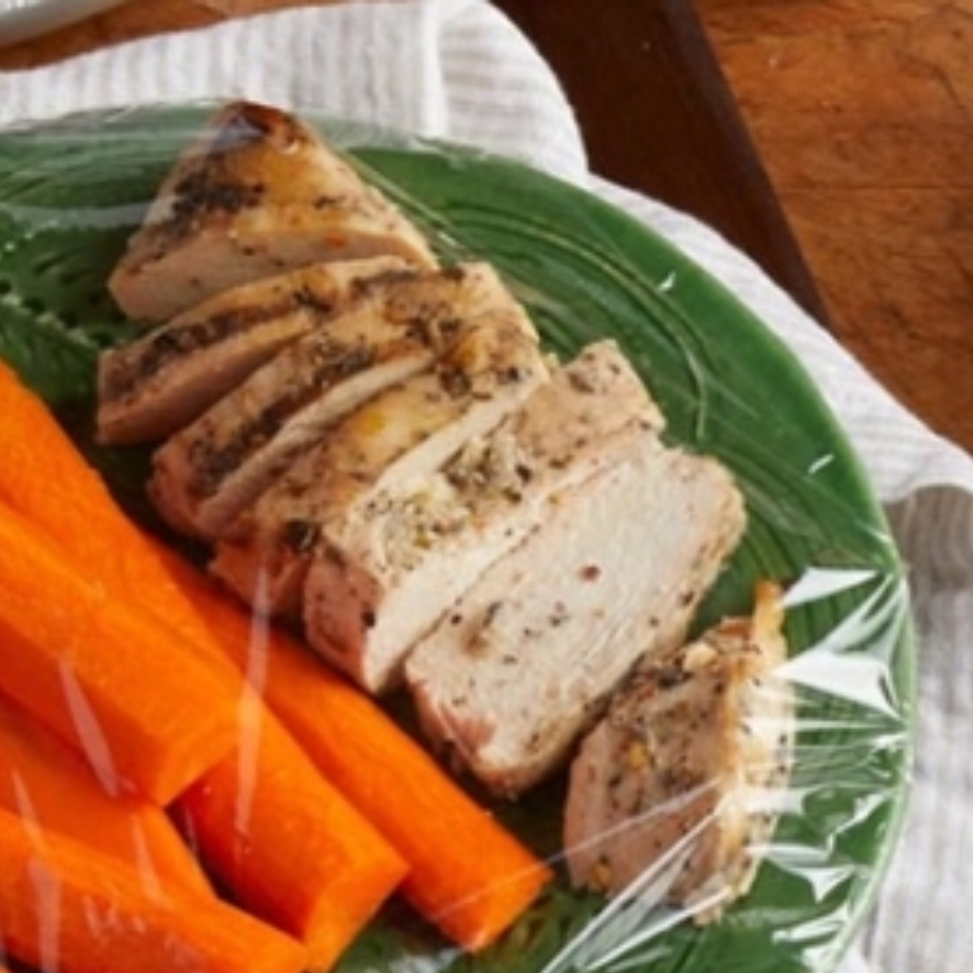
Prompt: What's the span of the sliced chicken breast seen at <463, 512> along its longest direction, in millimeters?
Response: I'd guess 74 mm.

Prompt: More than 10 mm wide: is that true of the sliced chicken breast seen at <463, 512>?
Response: yes

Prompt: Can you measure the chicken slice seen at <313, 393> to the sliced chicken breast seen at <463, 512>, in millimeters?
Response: It comes to 36 mm.

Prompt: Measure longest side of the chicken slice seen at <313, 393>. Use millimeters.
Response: 73 mm or so.

